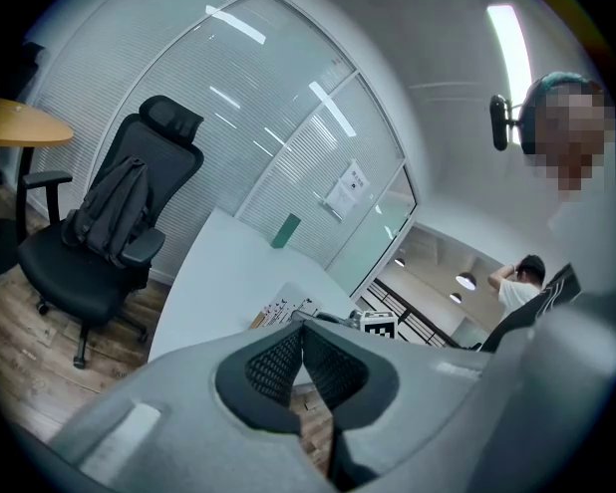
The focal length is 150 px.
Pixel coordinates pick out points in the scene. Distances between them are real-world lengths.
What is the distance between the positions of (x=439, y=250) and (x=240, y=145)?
5276 millimetres

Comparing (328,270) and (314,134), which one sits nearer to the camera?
(314,134)

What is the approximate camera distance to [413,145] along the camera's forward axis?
1448 millimetres

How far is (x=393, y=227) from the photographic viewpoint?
79.01 inches

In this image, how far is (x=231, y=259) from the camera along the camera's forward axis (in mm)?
503

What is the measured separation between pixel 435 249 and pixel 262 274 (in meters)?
5.24

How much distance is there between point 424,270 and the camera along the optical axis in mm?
4317

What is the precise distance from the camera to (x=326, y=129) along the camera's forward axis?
101.0 cm

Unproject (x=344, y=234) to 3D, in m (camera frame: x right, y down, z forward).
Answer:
(0.387, -0.128, 1.574)

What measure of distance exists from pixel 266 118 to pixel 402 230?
88.64 inches

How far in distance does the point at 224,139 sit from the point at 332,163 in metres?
0.83

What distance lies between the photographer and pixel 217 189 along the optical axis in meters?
0.88

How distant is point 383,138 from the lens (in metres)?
1.27

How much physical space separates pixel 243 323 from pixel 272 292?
202mm

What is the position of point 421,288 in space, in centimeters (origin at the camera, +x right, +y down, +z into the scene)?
(391.6, 145.1, 443.2)

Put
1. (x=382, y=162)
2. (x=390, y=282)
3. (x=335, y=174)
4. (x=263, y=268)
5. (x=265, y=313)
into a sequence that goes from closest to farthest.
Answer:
1. (x=265, y=313)
2. (x=263, y=268)
3. (x=335, y=174)
4. (x=382, y=162)
5. (x=390, y=282)

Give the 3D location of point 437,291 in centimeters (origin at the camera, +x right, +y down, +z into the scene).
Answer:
(427.1, 148.6, 401.1)

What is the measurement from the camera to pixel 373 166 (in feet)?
4.46

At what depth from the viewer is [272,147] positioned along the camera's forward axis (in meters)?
0.92

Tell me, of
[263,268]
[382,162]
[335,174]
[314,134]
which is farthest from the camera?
[382,162]

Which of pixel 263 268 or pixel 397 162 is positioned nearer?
pixel 263 268

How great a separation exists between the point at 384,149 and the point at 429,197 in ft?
4.72
